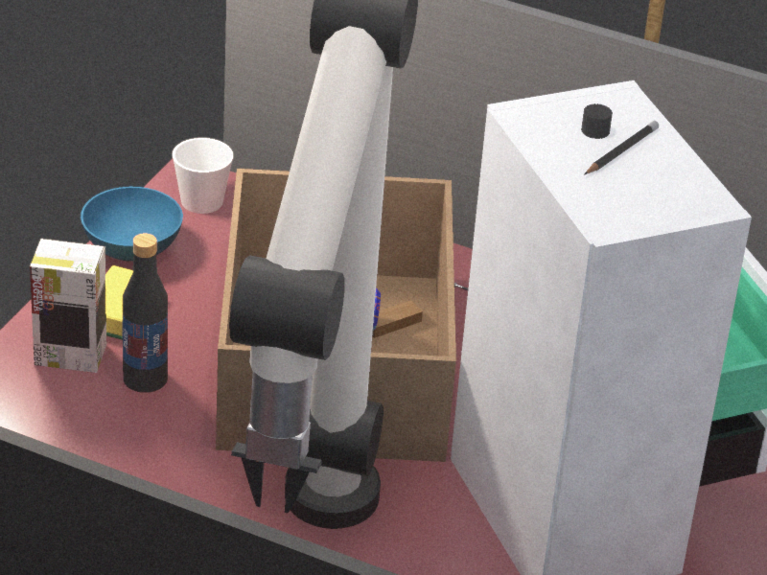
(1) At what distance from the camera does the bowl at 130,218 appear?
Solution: 3.33 meters
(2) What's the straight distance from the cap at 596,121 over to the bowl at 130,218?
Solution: 0.96 meters
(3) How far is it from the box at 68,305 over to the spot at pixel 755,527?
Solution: 0.94 meters
